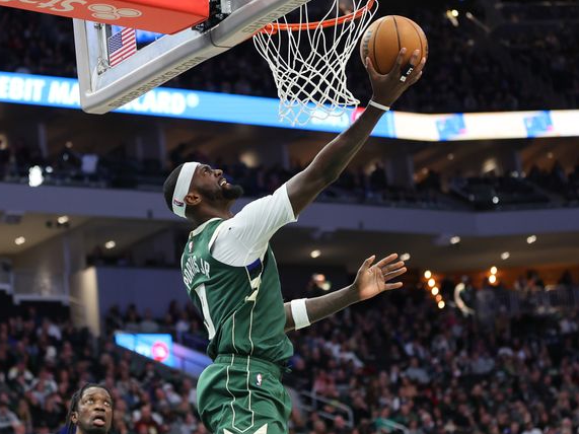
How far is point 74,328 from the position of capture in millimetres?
22718

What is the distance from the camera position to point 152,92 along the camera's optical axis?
26467mm

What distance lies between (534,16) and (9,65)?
55.8 ft

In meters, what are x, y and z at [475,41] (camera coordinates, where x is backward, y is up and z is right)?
(-35.65, 5.00, 5.27)

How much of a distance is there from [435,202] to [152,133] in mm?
7087

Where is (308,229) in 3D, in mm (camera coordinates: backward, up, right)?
(-28402, -288, 438)

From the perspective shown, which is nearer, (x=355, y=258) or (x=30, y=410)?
(x=30, y=410)

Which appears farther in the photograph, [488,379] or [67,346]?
[488,379]

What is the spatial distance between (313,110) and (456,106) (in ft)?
82.2

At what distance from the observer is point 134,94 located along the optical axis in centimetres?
594

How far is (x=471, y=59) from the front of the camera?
33975mm

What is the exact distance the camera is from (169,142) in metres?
30.8

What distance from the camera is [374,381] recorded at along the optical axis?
71.0ft

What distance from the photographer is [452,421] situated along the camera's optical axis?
830 inches

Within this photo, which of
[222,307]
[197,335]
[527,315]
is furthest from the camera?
[527,315]

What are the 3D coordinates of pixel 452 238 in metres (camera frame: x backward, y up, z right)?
(-30.43, -0.53, 3.97)

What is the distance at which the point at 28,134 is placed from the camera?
90.0 feet

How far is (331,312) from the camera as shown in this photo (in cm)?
526

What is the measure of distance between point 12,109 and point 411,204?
968 centimetres

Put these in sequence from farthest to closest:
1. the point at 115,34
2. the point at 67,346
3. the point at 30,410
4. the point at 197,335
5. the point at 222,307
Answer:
the point at 197,335 > the point at 67,346 > the point at 30,410 > the point at 115,34 > the point at 222,307

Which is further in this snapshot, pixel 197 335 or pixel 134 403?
pixel 197 335

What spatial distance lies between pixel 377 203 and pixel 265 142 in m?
3.56

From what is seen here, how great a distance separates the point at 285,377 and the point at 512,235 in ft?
34.3
